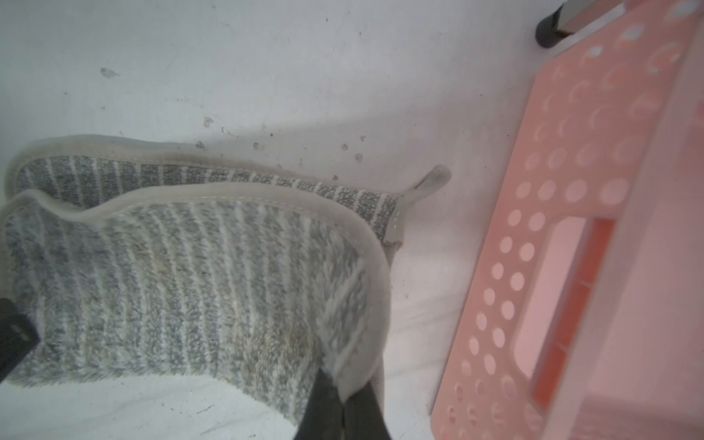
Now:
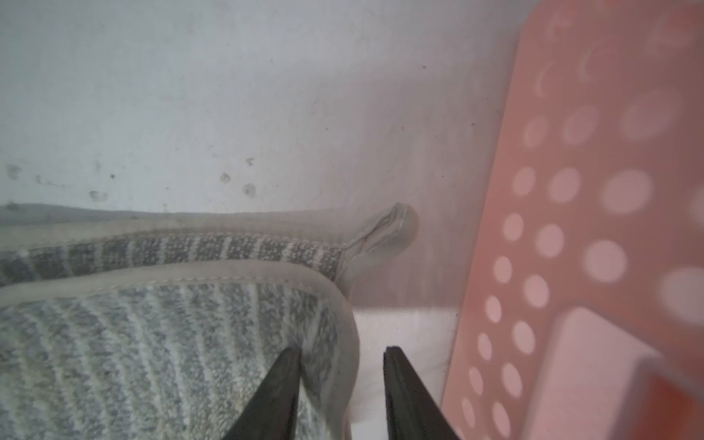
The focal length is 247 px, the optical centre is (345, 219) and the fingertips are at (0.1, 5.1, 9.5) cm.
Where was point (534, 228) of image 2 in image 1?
[537, 186]
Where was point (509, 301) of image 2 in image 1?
[518, 234]
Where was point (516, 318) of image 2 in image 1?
[522, 242]
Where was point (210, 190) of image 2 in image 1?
[333, 153]
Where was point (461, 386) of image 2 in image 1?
[477, 305]
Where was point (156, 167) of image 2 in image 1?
[301, 133]
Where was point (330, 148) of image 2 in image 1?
[415, 137]
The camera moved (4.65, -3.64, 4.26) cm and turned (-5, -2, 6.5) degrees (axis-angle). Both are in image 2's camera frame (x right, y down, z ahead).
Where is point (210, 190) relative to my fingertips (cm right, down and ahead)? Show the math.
Same point in image 1: (333, 153)
Lens distortion: small
With the camera's turn undone = (333, 153) rotated by (5, 2, -6.5) degrees = (333, 131)
Shift in x = 333 - 210 = 123 px
Pixels from centre = 333 - 345 = -12 px
Depth = (focal length · move right - pixels from centre · move ahead) / shift = (247 · 4.65 - (-12) · 4.26) / 123 = (1148.55 - (-51.12)) / 123 = 1199.67 / 123 = 9.8 cm
Right of the camera = (x - centre x) · depth / focal length = (210 - 345) · 9.8 / 247 = -5.4 cm
Down from the camera = (y - centre y) · depth / focal length = (190 - 219) · 9.8 / 247 = -1.2 cm
From the fingertips = (right, down, depth) - fingertips = (-5.4, -1.2, 9.8) - (0.1, 5.1, 9.5) = (-5.5, -6.3, 0.3) cm
Between the fingers? no
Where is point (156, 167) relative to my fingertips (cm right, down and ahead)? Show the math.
Same point in image 1: (301, 133)
Lens distortion: small
With the camera's turn undone = (301, 133) rotated by (5, 2, -6.5) degrees = (298, 114)
Shift in x = 298 - 156 = 142 px
Pixels from centre = 298 - 345 = -47 px
Depth = (focal length · move right - pixels from centre · move ahead) / shift = (247 · 4.65 - (-47) · 4.26) / 142 = (1148.55 - (-200.22)) / 142 = 1348.77 / 142 = 9.5 cm
Right of the camera = (x - centre x) · depth / focal length = (156 - 345) · 9.5 / 247 = -7.3 cm
Down from the camera = (y - centre y) · depth / focal length = (167 - 219) · 9.5 / 247 = -2.0 cm
From the fingertips = (right, down, depth) - fingertips = (-7.3, -2.0, 9.5) - (0.1, 5.1, 9.5) = (-7.4, -7.1, 0.0) cm
Between the fingers? no
